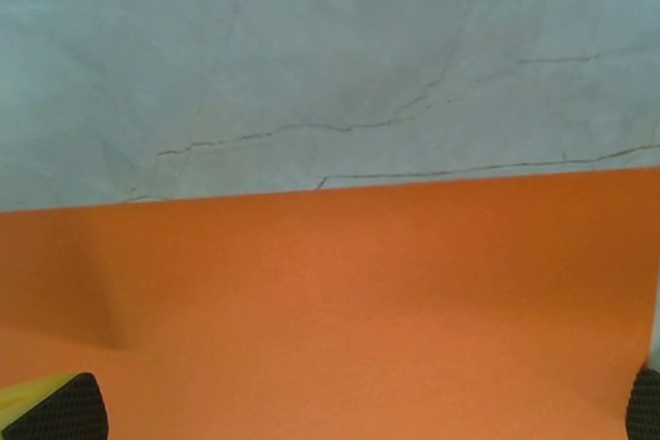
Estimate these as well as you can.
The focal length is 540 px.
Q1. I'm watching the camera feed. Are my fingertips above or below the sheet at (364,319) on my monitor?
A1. below

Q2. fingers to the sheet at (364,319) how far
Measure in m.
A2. 0.014 metres

